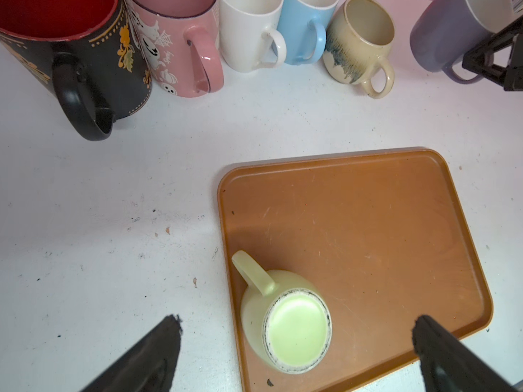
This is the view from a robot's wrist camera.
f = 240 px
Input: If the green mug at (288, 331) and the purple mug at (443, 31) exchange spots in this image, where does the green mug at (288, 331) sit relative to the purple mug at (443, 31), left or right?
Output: Right
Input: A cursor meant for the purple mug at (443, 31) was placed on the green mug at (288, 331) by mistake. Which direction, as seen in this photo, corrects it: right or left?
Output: Right
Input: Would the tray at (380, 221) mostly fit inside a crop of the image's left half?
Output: No
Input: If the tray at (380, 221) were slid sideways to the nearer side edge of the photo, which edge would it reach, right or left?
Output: Right
